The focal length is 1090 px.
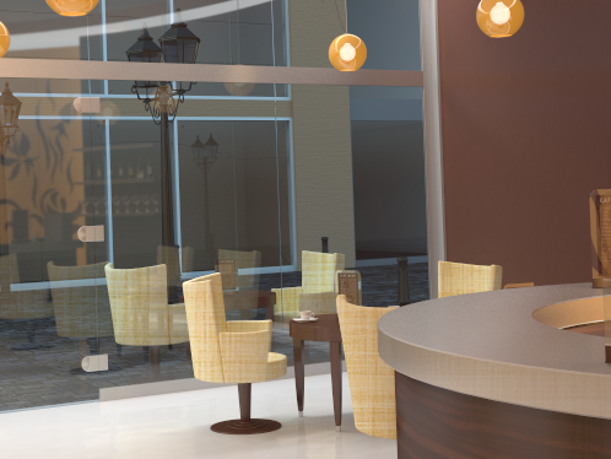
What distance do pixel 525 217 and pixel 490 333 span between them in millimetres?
5899

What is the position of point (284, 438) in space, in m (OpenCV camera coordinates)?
(-0.14, 1.32, 6.97)

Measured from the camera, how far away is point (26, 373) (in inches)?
320

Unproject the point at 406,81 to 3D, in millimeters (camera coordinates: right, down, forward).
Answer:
(915, -1340, 9844)

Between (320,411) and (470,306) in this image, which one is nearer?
(470,306)

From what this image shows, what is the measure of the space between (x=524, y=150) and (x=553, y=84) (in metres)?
0.63

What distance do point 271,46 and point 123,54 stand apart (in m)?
1.34

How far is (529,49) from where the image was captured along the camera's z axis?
8877 mm

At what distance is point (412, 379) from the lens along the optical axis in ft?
10.7

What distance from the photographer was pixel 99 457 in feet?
21.6

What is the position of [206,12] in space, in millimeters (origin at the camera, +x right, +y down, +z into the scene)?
(-811, -1780, 8848)

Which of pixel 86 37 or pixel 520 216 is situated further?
pixel 520 216

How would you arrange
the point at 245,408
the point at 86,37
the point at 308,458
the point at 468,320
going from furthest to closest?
the point at 86,37
the point at 245,408
the point at 308,458
the point at 468,320

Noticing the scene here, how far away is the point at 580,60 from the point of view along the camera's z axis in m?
8.36

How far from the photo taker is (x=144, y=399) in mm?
8471

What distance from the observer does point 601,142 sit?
821 centimetres

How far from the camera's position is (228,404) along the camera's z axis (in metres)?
8.17

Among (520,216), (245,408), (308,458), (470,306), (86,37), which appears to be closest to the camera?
(470,306)

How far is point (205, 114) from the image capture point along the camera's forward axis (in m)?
8.86

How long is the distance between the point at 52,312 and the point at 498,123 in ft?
13.2

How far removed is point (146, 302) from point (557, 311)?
16.5 feet

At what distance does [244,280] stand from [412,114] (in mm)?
2246

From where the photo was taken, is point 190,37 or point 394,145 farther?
point 394,145
